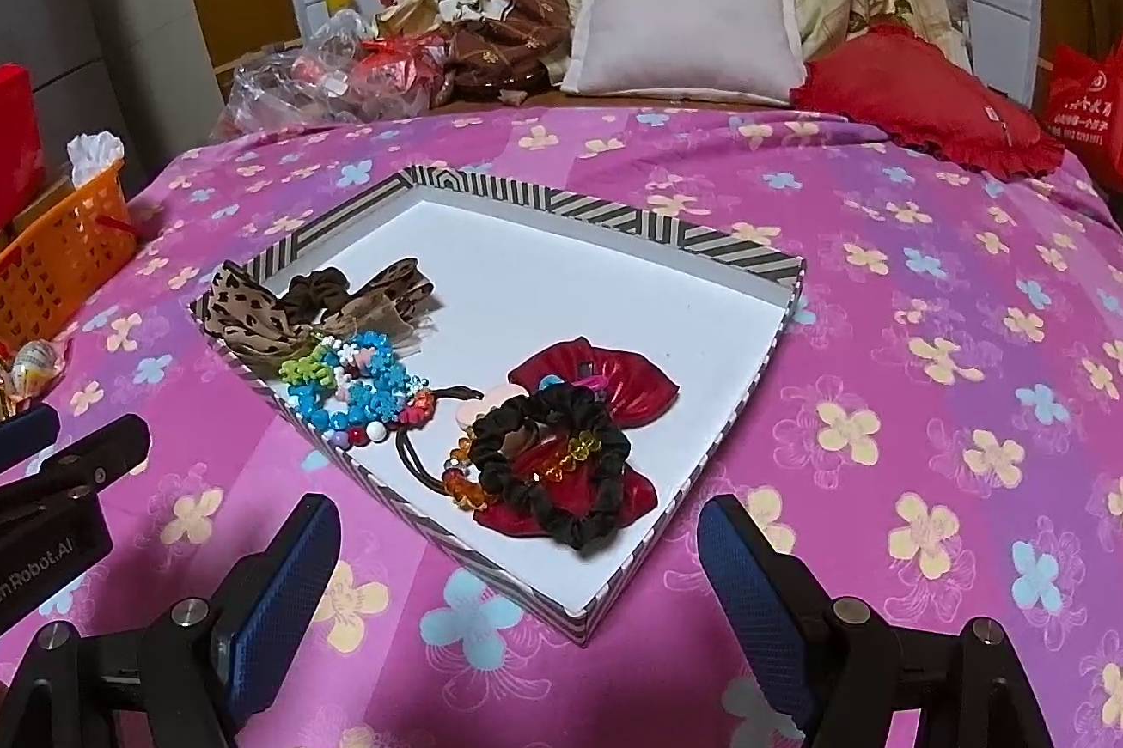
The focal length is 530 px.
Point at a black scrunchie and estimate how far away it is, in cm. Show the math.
Location: (570, 409)
Edges: (504, 502), (619, 429)
Size in pixels = sqrt((619 - 504)^2 + (502 - 429)^2) = 136 px
Actual size: about 5.2 cm
Distance from the camera = focal length * actual size / size in pixels = 530 * 5.2 / 136 = 20.3 cm
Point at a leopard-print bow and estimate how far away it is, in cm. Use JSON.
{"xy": [265, 327], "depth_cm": 27.8}
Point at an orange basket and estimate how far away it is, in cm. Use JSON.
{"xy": [59, 261], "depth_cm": 42.1}
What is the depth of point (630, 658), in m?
0.162
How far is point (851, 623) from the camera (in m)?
0.066
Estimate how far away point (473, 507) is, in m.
0.206
